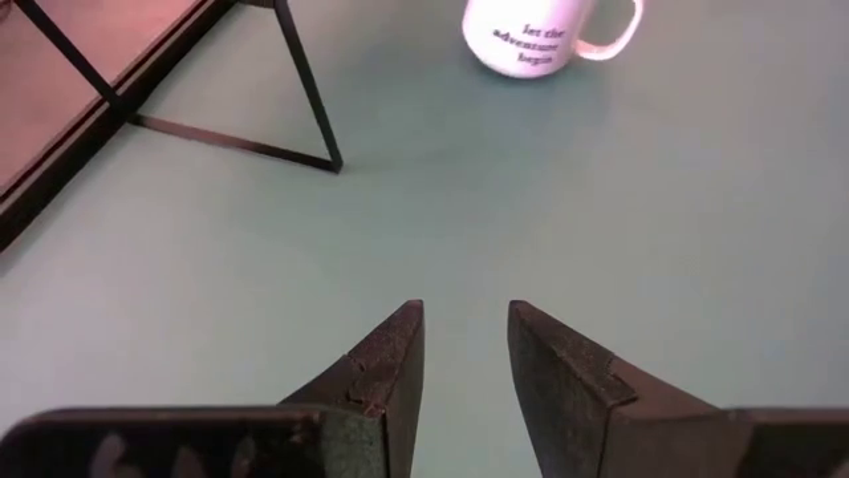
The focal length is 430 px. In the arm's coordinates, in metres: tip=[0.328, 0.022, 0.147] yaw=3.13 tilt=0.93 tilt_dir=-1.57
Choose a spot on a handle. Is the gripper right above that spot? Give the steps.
Handle: at (593, 52)
Where the gripper would land: (452, 430)
Offset right in the image ~ 0.129 m
Offset up in the image ~ 0.296 m
Image right, in the arm's axes = (cos(yaw), sin(yaw)) = (cos(3.13), sin(3.13)) = (-1.000, 0.012)
Image up, in the arm's axes = (-sin(yaw), cos(yaw)) = (-0.012, -1.000)
Move = offset right * image right + offset up * image up = 0.129 * (-1.000, 0.012) + 0.296 * (-0.012, -1.000) = (-0.133, -0.294) m
Target = tip + move = (0.328, 0.022) + (-0.133, -0.294) = (0.195, -0.272) m
Length of the move = sqrt((-0.133)**2 + (-0.294)**2) = 0.323 m
Lined up (within 0.02 m)? 0.323 >= 0.02, so no
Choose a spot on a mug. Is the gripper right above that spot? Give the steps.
Mug: at (520, 32)
Where the gripper would land: (452, 430)
Offset right in the image ~ 0.058 m
Offset up in the image ~ 0.270 m
Image right, in the arm's axes = (cos(yaw), sin(yaw)) = (cos(3.13), sin(3.13)) = (-1.000, 0.012)
Image up, in the arm's axes = (-sin(yaw), cos(yaw)) = (-0.012, -1.000)
Move = offset right * image right + offset up * image up = 0.058 * (-1.000, 0.012) + 0.270 * (-0.012, -1.000) = (-0.061, -0.269) m
Target = tip + move = (0.328, 0.022) + (-0.061, -0.269) = (0.267, -0.247) m
Length of the move = sqrt((-0.061)**2 + (-0.269)**2) = 0.276 m
Lined up (within 0.02 m)? 0.276 >= 0.02, so no
